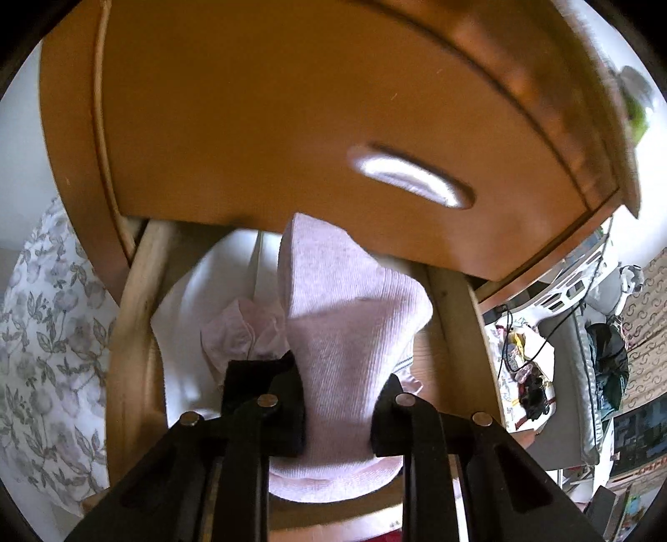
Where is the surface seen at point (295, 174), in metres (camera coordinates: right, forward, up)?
(-0.024, 0.155, 0.074)

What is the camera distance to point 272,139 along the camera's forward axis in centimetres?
12.9

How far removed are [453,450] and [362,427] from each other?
1.24 inches

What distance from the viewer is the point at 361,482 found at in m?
0.08

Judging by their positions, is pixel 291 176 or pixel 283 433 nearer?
pixel 283 433

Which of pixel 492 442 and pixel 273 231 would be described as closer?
pixel 492 442

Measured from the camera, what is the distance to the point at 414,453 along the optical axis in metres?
0.05

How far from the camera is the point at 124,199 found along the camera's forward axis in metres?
0.13

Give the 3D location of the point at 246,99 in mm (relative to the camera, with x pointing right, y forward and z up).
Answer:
(-46, 103, 100)

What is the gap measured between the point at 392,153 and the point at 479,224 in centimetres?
12.3

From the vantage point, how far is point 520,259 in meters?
0.27

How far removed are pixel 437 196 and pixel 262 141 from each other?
0.13m

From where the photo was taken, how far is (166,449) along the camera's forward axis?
5.0 cm

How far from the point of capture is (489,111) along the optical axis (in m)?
0.11

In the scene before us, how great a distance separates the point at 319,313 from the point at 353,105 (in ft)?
0.37

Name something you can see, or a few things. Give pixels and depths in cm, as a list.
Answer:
- pink sock (346,334): 9.1 cm

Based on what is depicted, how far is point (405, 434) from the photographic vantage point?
66 mm

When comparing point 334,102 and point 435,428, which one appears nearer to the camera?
point 435,428
